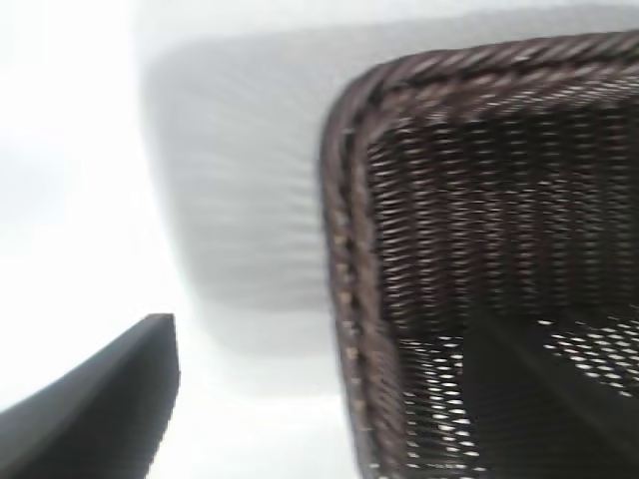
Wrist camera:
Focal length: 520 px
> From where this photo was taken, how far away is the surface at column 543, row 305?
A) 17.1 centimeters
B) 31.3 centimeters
B) 31.3 centimeters
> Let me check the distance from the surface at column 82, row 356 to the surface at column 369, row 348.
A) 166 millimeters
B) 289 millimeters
A) 166 millimeters
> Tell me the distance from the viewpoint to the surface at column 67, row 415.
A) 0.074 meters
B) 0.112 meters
A) 0.074 meters
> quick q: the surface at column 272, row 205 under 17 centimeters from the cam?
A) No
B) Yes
A) No
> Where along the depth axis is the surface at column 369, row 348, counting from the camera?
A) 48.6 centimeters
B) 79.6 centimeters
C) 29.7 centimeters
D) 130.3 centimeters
C) 29.7 centimeters
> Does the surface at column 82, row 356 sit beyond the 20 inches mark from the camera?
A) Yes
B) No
B) No
